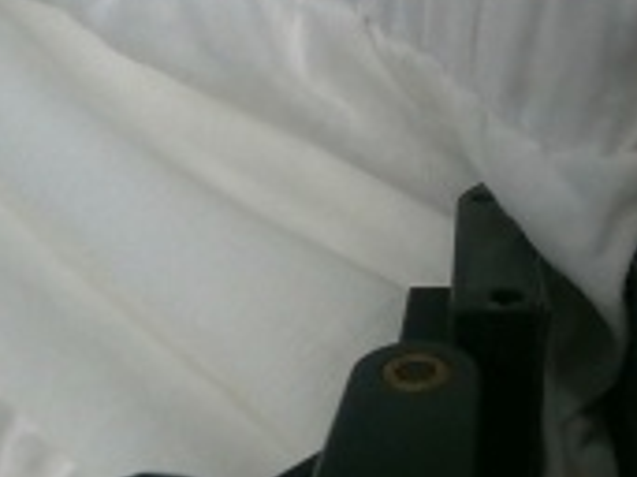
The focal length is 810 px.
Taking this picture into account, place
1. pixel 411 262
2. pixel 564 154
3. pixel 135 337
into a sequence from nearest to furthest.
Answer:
pixel 564 154
pixel 411 262
pixel 135 337

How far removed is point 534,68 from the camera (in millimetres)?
88

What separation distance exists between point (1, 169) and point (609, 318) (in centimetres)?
13.8

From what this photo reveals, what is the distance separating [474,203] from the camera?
0.096 m

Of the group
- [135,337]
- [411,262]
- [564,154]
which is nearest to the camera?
[564,154]

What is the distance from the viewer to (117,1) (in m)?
0.155

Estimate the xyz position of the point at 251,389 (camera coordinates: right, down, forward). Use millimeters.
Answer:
(-10, 25, 140)

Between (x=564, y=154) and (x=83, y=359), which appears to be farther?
(x=83, y=359)

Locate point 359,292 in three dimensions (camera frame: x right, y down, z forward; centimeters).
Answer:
(0.7, 0.9, 13.3)

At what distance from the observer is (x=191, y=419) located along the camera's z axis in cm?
14.2

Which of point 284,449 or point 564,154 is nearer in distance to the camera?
point 564,154

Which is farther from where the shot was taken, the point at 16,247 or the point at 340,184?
the point at 16,247

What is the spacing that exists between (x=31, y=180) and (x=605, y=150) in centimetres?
12.5

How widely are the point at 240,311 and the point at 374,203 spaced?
0.106 ft

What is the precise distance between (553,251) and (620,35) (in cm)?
2.5

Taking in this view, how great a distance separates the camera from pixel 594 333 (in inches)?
3.26

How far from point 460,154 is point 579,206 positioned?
0.026 meters

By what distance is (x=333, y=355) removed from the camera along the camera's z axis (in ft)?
0.434

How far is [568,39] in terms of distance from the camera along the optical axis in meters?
0.085

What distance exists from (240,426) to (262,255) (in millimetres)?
29

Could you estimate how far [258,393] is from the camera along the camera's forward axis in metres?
0.139

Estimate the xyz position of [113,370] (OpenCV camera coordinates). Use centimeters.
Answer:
(-3.6, 2.4, 15.7)

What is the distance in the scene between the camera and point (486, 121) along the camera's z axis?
0.093 metres
